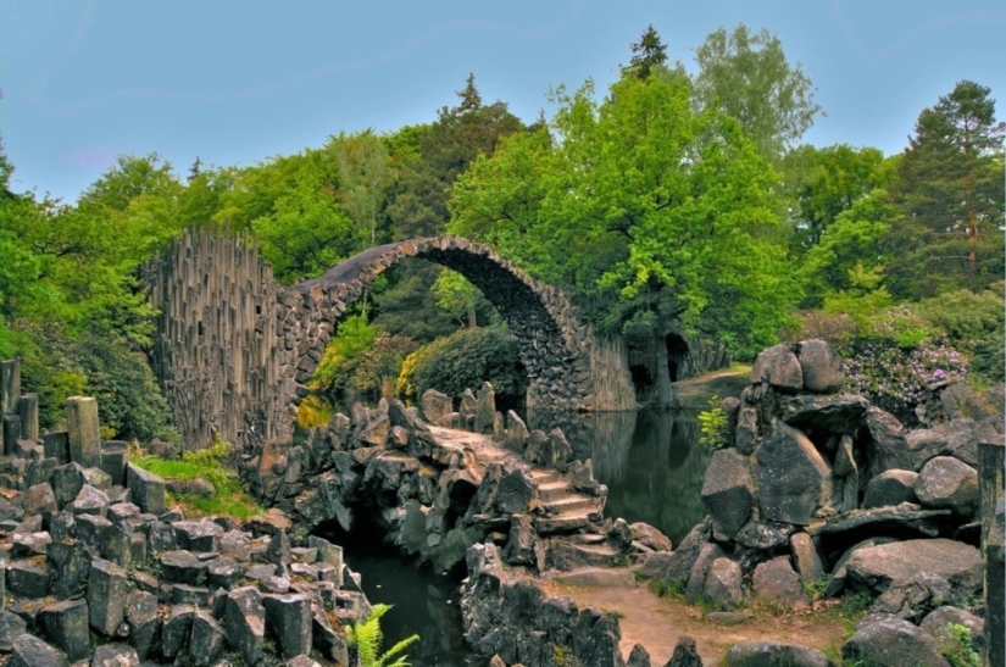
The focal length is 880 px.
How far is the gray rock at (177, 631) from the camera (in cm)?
445.7
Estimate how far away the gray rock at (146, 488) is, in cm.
579.7
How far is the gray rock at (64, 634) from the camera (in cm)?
423.4
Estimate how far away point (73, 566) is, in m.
4.45
